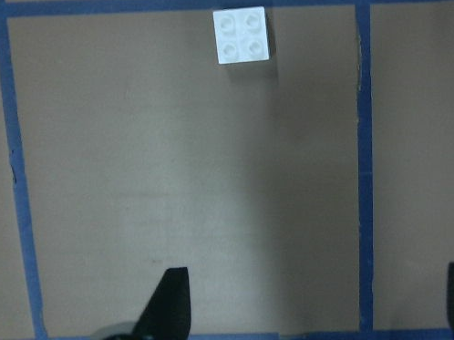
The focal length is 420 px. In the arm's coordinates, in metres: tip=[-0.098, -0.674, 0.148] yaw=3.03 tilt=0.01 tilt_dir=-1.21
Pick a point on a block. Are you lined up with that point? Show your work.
Block: at (240, 27)
Spot straight below the gripper: (302, 185)
Gap right in the picture ≈ -0.037 m
Gap up in the picture ≈ 0.106 m
Picture right, in the arm's axes = (cos(yaw), sin(yaw)) = (cos(3.03), sin(3.03)) = (-0.994, 0.111)
Picture up, in the arm's axes = (-sin(yaw), cos(yaw)) = (-0.111, -0.994)
Move = gap right · picture right + gap up · picture up = -0.037 · (-0.994, 0.111) + 0.106 · (-0.111, -0.994) = (0.025, -0.109) m
Target = tip + move = (-0.098, -0.674) + (0.025, -0.109) = (-0.073, -0.783) m
Length of the move = √(0.025² + (-0.109)²) = 0.112 m
Lined up (within 0.02 m)? 0.112 ≥ 0.02, so no
